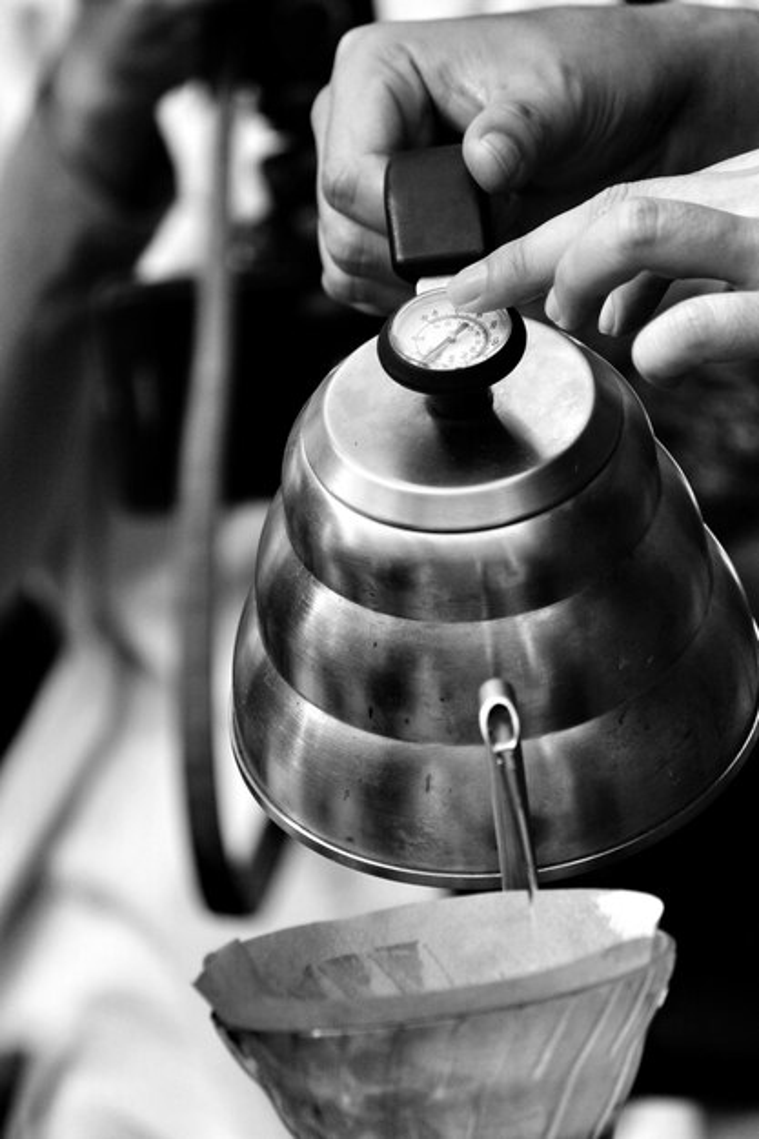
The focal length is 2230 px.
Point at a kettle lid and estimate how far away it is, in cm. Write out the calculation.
Location: (466, 441)
Edge pixels: (306, 459), (619, 419)
Size in the image = √((619 − 306)² + (459 − 419)²) = 316 px
True size ≈ 8.8 cm
Distance from the camera = focal length × true size ÷ size in the image = 2230 × 8.8 ÷ 316 = 62.1 cm
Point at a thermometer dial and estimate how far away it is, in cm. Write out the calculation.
Location: (448, 344)
Edge pixels: (379, 344), (523, 346)
Size in the image = √((523 − 379)² + (346 − 344)²) = 144 px
True size ≈ 4.1 cm
Distance from the camera = focal length × true size ÷ size in the image = 2230 × 4.1 ÷ 144 = 63.5 cm
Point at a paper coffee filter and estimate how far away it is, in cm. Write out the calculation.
Location: (430, 959)
Edge pixels: (204, 992), (656, 923)
Size in the image = √((656 − 204)² + (992 − 923)²) = 457 px
True size ≈ 11.9 cm
Distance from the camera = focal length × true size ÷ size in the image = 2230 × 11.9 ÷ 457 = 58.1 cm
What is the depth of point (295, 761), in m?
0.65
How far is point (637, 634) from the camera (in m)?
0.63
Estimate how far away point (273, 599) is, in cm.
66.2
